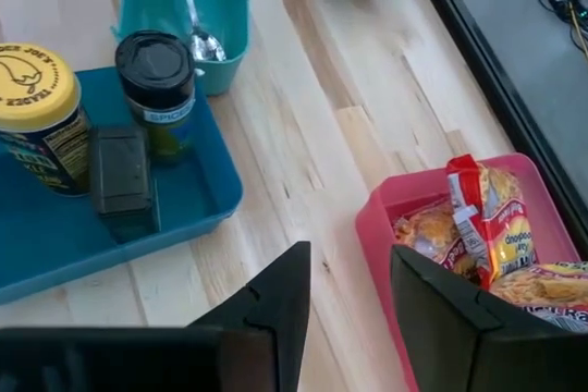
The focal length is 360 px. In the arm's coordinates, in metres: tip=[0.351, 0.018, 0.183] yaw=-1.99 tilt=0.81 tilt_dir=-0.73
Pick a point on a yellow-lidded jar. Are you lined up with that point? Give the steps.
Yellow-lidded jar: pixel (25, 85)
Spot straight below the gripper: (256, 312)
Error right in the picture ≈ -0.142 m
Error up in the picture ≈ 0.094 m
Picture right, in the arm's axes = (cos(yaw), sin(yaw)) = (cos(-1.99), sin(-1.99)) = (-0.407, -0.913)
Picture up, in the arm's axes = (-sin(yaw), cos(yaw)) = (0.913, -0.407)
Move = error right × picture right + error up × picture up = -0.142 × (-0.407, -0.913) + 0.094 × (0.913, -0.407) = (0.144, 0.091) m
Goal = tip + move = (0.351, 0.018) + (0.144, 0.091) = (0.495, 0.109) m
Distance to move = √(0.144² + 0.091²) = 0.170 m
Lined up (within 0.02 m)? 0.170 ≥ 0.02, so no
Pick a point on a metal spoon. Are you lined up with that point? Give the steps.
Metal spoon: pixel (206, 47)
Spot straight below the gripper: (256, 312)
Error right in the picture ≈ -0.069 m
Error up in the picture ≈ 0.228 m
Picture right, in the arm's axes = (cos(yaw), sin(yaw)) = (cos(-1.99), sin(-1.99)) = (-0.407, -0.913)
Picture up, in the arm's axes = (-sin(yaw), cos(yaw)) = (0.913, -0.407)
Move = error right × picture right + error up × picture up = -0.069 × (-0.407, -0.913) + 0.228 × (0.913, -0.407) = (0.236, -0.030) m
Goal = tip + move = (0.351, 0.018) + (0.236, -0.030) = (0.587, -0.012) m
Distance to move = √(0.236² + (-0.030)²) = 0.238 m
Lined up (within 0.02 m)? 0.238 ≥ 0.02, so no
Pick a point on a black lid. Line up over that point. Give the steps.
Black lid: pixel (152, 54)
Spot straight below the gripper: (256, 312)
Error right in the picture ≈ -0.090 m
Error up in the picture ≈ 0.136 m
Picture right, in the arm's axes = (cos(yaw), sin(yaw)) = (cos(-1.99), sin(-1.99)) = (-0.407, -0.913)
Picture up, in the arm's axes = (-sin(yaw), cos(yaw)) = (0.913, -0.407)
Move = error right × picture right + error up × picture up = -0.090 × (-0.407, -0.913) + 0.136 × (0.913, -0.407) = (0.161, 0.027) m
Goal = tip + move = (0.351, 0.018) + (0.161, 0.027) = (0.512, 0.045) m
Distance to move = √(0.161² + 0.027²) = 0.163 m
Lined up before moving (within 0.02 m)? 0.163 ≥ 0.02, so no
